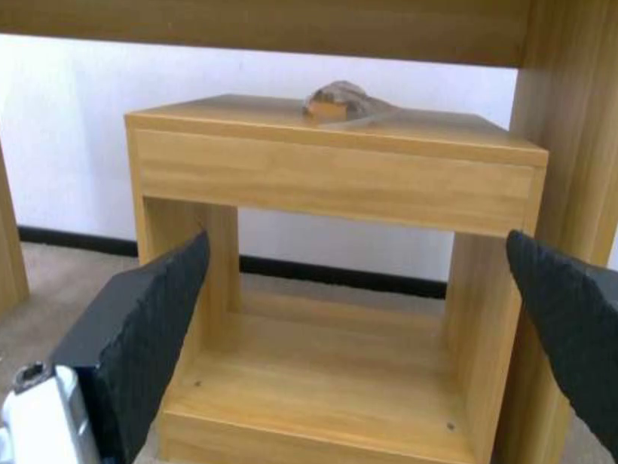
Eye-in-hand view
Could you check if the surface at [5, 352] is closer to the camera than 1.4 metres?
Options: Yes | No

Yes

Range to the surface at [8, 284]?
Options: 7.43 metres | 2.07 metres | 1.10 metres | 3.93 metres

1.10 metres

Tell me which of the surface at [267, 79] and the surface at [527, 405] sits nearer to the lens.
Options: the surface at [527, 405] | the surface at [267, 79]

the surface at [527, 405]

